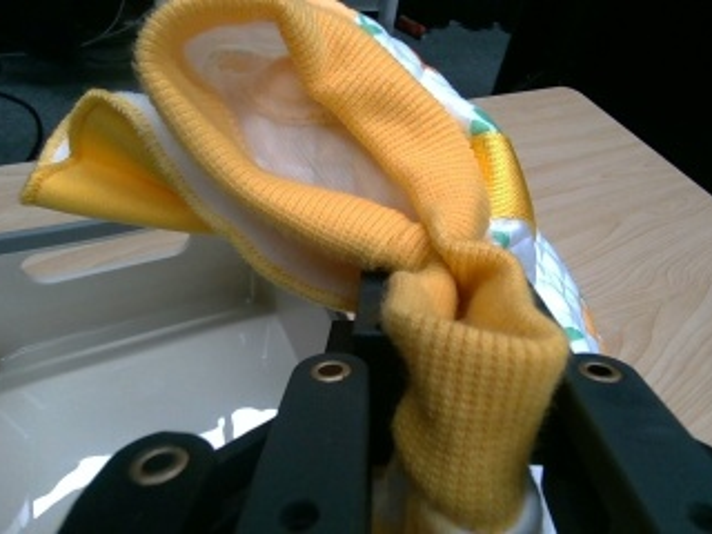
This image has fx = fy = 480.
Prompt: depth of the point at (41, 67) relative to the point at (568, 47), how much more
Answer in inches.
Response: ~15 inches

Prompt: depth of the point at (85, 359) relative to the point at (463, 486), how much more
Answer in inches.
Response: ~9 inches

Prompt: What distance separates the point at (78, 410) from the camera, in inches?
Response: ~11 inches

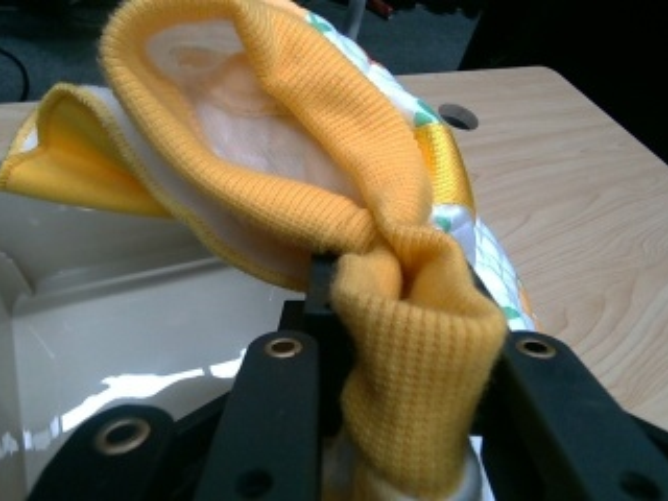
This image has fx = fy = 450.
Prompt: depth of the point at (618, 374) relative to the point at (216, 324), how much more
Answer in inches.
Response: ~2 inches

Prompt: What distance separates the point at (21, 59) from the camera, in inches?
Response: ~54 inches

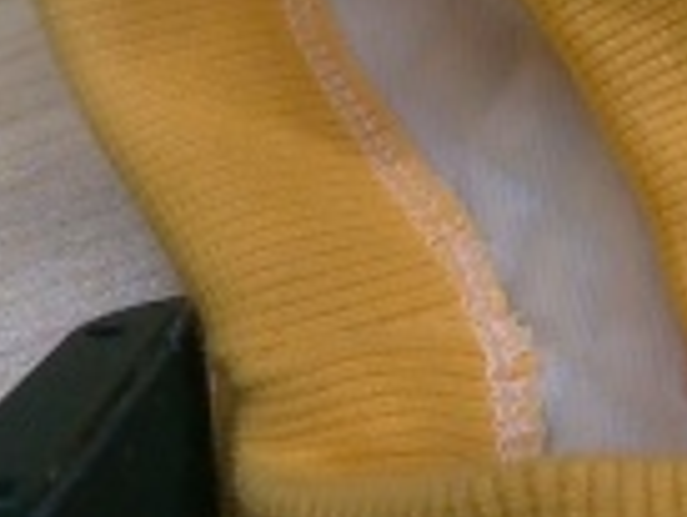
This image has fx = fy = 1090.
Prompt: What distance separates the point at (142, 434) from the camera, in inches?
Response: ~3 inches

